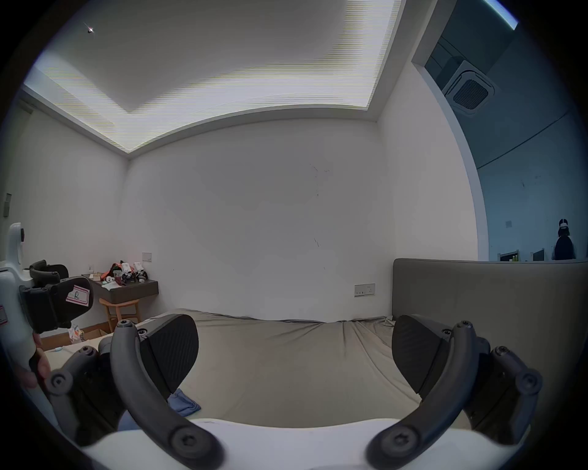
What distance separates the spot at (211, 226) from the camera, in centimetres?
144.0 centimetres from the camera.
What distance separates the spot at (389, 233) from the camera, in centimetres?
132.9 centimetres from the camera.
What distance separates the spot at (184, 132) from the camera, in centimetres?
145.0 centimetres from the camera.
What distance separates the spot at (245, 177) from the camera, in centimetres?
145.9 centimetres from the camera.
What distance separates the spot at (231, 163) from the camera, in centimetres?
148.5 centimetres from the camera.
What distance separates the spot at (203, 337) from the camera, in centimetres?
92.1 centimetres from the camera.
